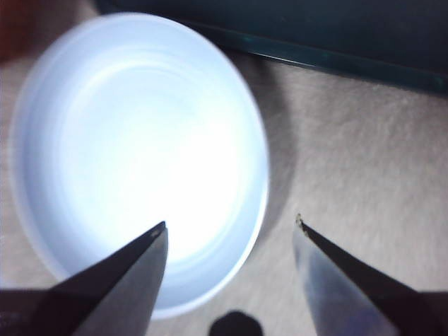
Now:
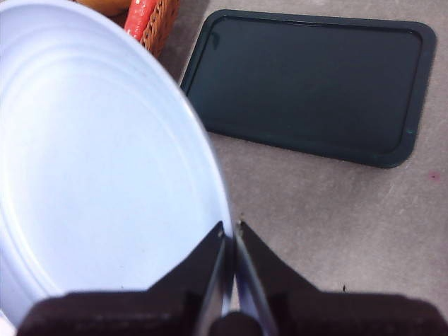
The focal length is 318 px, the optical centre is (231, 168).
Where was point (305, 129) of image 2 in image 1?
[315, 24]
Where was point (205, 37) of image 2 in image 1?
out of view
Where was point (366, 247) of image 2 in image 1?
[401, 233]
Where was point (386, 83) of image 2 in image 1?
out of view
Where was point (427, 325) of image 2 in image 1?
on the gripper
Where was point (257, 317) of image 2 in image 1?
on the gripper
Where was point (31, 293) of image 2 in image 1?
out of view
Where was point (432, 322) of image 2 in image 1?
on the gripper
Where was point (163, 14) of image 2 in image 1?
out of view
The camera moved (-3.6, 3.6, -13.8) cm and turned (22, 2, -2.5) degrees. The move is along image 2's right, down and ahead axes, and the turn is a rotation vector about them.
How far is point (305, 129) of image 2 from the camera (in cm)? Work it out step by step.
Match in image 1: (315, 24)
Lens distortion: small
Without the rotation = (315, 24) rotated by (-22, -2, 2.5) degrees = (300, 159)
Disparity in y = 159 - 129 = 30 px
Pixels from centre = 159 - 168 = -9 px
Depth = (focal length * move down - pixels from centre * move ahead) / disparity = (318 * 3.6 - (-9) * (-13.8)) / 30 = (1144.8 - 124.2) / 30 = 1020.6 / 30 = 34.0 cm
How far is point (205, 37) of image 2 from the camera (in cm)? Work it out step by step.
Match in image 1: out of view, so can't triangulate
Depth ~ 41.5 cm
